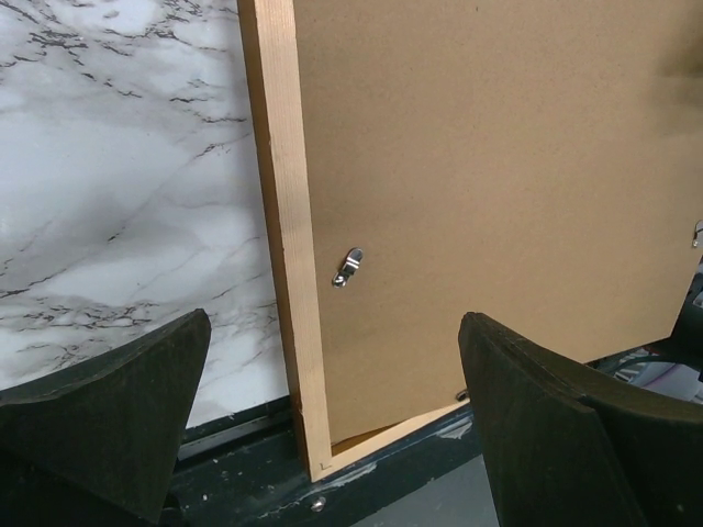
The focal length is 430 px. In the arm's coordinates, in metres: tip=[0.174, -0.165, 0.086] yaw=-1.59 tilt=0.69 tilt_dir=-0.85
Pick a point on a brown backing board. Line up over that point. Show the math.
Brown backing board: at (501, 147)
Where the gripper would land: (267, 258)
Gap right in the image ~ 0.127 m
Gap up in the image ~ 0.041 m
Image right, in the arm's axes = (cos(yaw), sin(yaw)) = (cos(-1.59), sin(-1.59)) = (-0.019, -1.000)
Image up, in the arm's axes = (-sin(yaw), cos(yaw)) = (1.000, -0.019)
Move = gap right * image right + gap up * image up = 0.127 * (-0.019, -1.000) + 0.041 * (1.000, -0.019) = (0.039, -0.128) m
New position = tip + move = (0.174, -0.165) + (0.039, -0.128) = (0.213, -0.293) m
Length of the move = sqrt(0.039**2 + (-0.128)**2) = 0.134 m
Lined up before moving (within 0.02 m)? 0.134 >= 0.02, so no
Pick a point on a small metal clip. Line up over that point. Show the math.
Small metal clip: at (349, 266)
Where the gripper would land: (267, 258)
Gap right in the image ~ 0.041 m
Gap up in the image ~ -0.012 m
Image right, in the arm's axes = (cos(yaw), sin(yaw)) = (cos(-1.59), sin(-1.59)) = (-0.019, -1.000)
Image up, in the arm's axes = (-sin(yaw), cos(yaw)) = (1.000, -0.019)
Move = gap right * image right + gap up * image up = 0.041 * (-0.019, -1.000) + (-0.012) * (1.000, -0.019) = (-0.013, -0.041) m
New position = tip + move = (0.174, -0.165) + (-0.013, -0.041) = (0.161, -0.206) m
Length of the move = sqrt((-0.013)**2 + (-0.041)**2) = 0.043 m
Lined up before moving (within 0.02 m)? 0.043 >= 0.02, so no
